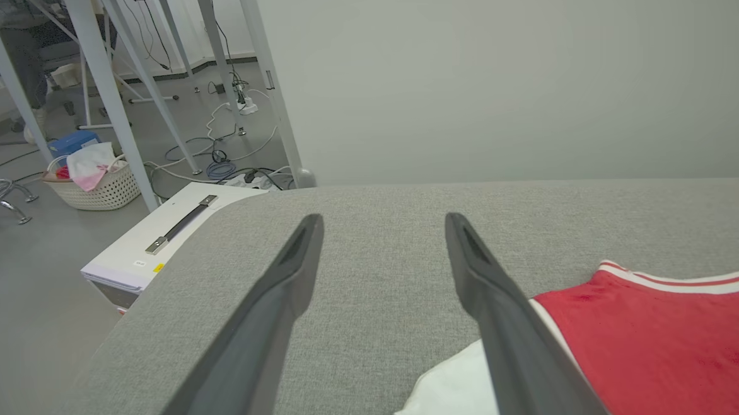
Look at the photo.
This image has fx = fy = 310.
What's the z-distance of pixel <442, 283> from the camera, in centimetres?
26.0 centimetres
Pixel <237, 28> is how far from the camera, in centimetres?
241.1 centimetres
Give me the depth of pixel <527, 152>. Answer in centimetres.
59.1 centimetres
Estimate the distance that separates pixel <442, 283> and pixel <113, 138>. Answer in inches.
83.4 inches
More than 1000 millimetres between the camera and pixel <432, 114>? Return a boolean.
False
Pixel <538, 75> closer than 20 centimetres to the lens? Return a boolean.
False
